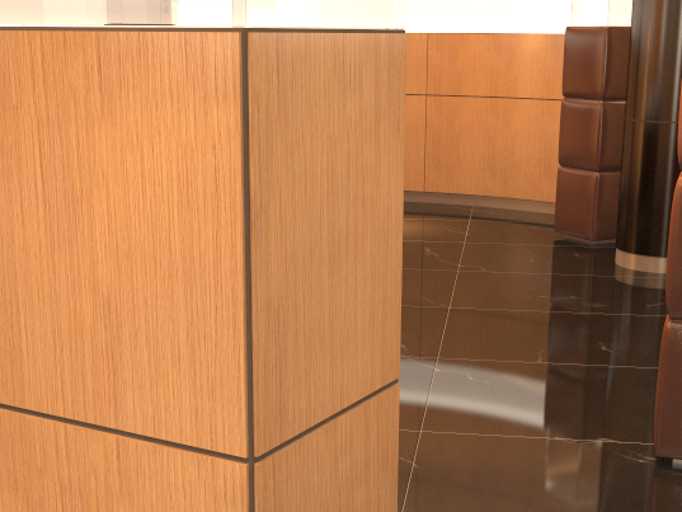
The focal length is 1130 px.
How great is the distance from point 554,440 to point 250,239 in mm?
3000

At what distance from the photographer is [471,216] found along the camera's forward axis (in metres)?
9.25

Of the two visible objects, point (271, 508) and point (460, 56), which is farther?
point (460, 56)

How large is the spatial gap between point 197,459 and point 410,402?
317 cm

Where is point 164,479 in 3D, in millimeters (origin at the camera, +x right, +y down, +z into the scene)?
(-230, 291, 1450)

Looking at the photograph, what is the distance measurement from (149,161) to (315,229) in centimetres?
23

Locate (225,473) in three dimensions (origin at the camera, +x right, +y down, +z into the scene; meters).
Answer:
(-0.14, 0.27, 1.40)

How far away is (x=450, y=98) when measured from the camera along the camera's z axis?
9701 mm

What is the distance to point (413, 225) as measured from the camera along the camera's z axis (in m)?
8.80

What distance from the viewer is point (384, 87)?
1.57m

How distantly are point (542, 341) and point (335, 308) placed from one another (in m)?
4.09

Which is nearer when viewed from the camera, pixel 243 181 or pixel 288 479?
pixel 243 181

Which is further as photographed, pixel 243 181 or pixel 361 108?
pixel 361 108

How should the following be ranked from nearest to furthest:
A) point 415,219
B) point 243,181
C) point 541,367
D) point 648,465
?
point 243,181 < point 648,465 < point 541,367 < point 415,219

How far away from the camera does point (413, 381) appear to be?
4.81 metres

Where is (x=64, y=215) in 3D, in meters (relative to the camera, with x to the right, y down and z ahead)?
(-0.36, -0.05, 1.46)

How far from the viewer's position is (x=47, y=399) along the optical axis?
153cm

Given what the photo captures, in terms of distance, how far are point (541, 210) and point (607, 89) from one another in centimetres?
187

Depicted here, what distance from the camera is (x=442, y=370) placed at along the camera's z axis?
4.98 m

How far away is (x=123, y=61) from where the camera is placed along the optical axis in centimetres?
137

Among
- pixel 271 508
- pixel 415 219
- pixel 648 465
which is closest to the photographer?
pixel 271 508

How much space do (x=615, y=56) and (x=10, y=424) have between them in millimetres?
6780

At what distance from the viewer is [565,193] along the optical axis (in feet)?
26.8
